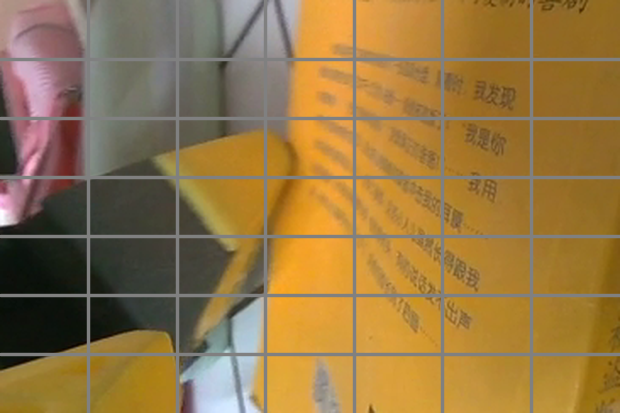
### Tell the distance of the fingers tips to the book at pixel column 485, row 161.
4.3 cm

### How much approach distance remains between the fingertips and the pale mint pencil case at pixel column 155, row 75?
17.5 cm

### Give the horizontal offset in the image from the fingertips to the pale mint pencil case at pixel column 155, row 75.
Left by 9.2 cm

